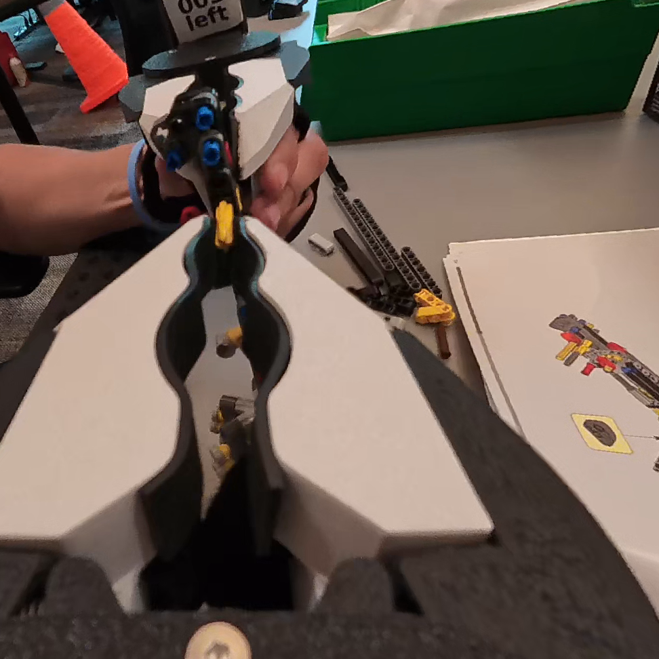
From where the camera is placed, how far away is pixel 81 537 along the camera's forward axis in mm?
62

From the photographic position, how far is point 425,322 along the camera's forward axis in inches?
14.67

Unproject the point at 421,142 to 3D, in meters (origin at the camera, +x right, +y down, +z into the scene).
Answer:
(0.082, -0.180, 0.531)

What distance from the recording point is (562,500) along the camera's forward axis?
0.251ft

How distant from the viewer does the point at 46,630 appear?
0.05 m

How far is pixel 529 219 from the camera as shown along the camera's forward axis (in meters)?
0.44

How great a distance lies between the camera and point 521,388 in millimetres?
317

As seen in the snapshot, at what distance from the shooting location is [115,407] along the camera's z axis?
0.252ft

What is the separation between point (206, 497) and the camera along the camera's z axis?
295mm

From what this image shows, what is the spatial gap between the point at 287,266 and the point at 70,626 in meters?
0.07

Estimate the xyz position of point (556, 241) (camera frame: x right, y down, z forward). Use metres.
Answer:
(0.152, -0.065, 0.415)

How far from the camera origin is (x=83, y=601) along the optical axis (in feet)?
0.18

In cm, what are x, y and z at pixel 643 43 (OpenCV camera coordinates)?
(24.5, -23.3, 47.6)
